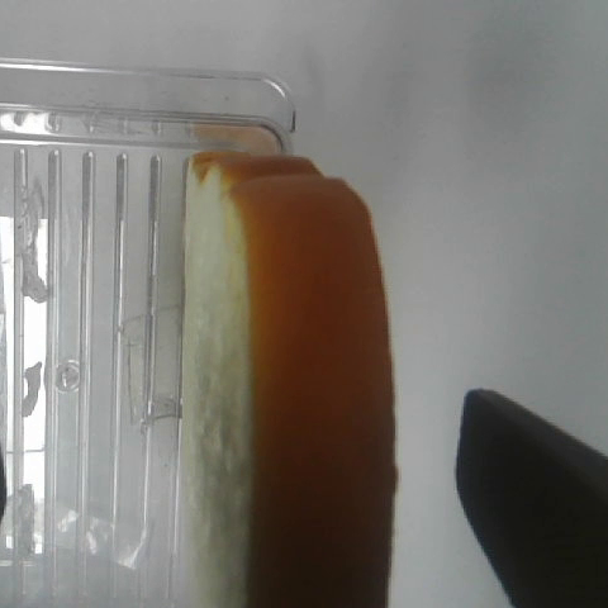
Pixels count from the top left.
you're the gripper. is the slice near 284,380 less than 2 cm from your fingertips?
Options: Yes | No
No
